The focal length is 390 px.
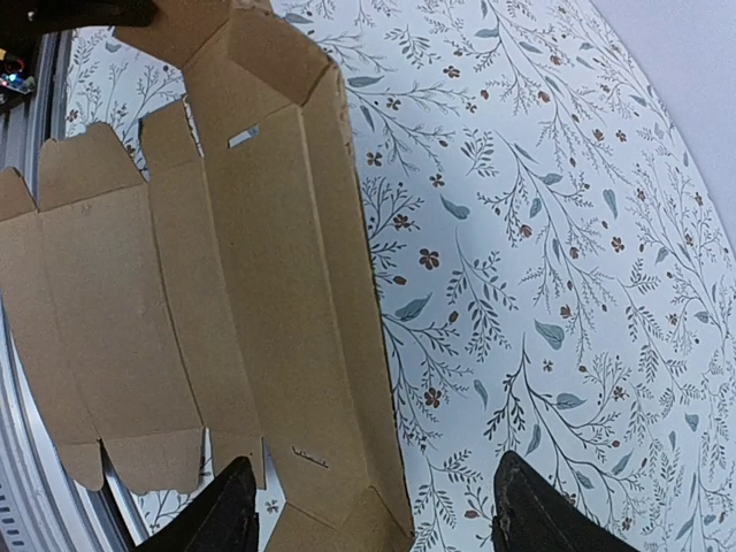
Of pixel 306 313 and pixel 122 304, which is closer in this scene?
pixel 306 313

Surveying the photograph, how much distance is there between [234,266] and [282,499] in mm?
170

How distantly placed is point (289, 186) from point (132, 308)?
149 mm

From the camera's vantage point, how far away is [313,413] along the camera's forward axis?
188 mm

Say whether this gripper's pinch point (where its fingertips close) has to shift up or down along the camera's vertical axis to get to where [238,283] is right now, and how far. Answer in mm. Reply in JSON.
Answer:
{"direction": "up", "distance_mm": 47}

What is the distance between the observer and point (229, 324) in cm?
22.4

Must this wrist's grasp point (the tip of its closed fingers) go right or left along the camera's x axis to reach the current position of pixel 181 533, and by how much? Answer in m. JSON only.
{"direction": "left", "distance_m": 0.037}

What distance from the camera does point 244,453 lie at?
0.235m

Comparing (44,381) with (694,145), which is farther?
(694,145)

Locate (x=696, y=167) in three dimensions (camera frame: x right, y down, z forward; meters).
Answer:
(0.439, -0.143, 0.387)

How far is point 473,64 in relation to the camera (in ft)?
1.168

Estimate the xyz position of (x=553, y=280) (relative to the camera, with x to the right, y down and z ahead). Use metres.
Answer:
(0.158, 0.005, 0.312)

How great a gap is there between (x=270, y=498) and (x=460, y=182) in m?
0.290

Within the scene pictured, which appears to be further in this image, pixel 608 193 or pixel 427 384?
pixel 608 193

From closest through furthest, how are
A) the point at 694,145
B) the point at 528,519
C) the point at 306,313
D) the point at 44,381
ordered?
the point at 528,519, the point at 306,313, the point at 44,381, the point at 694,145

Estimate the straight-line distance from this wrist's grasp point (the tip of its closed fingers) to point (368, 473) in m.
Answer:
0.083

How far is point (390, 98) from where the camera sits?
33.0cm

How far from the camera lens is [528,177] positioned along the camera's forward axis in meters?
0.332

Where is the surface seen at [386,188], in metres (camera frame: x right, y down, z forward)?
(0.014, -0.068, 0.309)

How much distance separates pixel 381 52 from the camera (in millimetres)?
343

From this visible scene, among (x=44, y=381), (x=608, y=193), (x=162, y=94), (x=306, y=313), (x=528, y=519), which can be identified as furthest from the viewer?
(x=608, y=193)

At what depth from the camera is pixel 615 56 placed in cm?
40.9

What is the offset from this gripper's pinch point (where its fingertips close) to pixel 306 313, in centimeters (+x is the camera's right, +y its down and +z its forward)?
(-2.9, -3.5, 7.9)

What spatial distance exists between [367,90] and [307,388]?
0.266m

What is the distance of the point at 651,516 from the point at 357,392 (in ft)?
1.228

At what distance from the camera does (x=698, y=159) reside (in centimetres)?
38.6

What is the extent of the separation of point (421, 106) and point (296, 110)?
0.734 ft
